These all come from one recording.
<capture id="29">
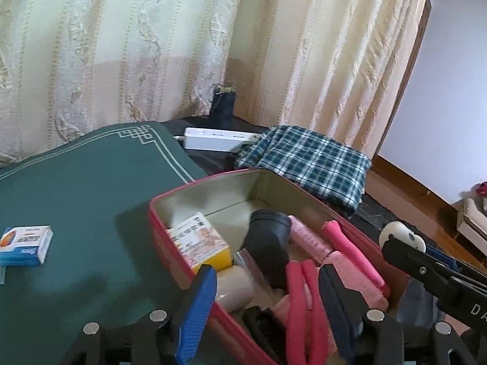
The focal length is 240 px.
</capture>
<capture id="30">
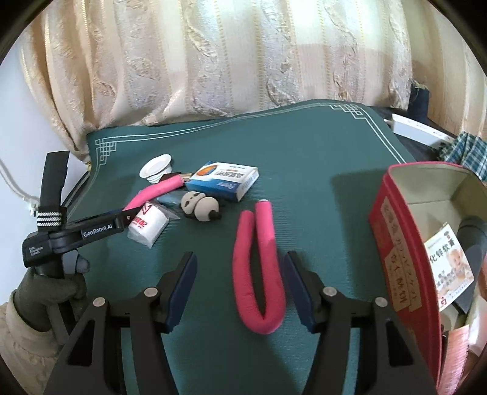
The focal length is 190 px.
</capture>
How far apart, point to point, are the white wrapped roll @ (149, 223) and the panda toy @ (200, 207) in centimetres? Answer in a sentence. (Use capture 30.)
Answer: Going straight from the white wrapped roll @ (149, 223) to the panda toy @ (200, 207) covers 6.2 cm.
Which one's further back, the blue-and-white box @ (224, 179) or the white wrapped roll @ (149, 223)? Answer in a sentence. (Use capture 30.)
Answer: When the blue-and-white box @ (224, 179) and the white wrapped roll @ (149, 223) are compared by camera distance, the farther is the blue-and-white box.
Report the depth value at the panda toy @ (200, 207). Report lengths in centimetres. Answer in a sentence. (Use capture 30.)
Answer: In camera coordinates, the panda toy @ (200, 207) has a depth of 19.7 cm.
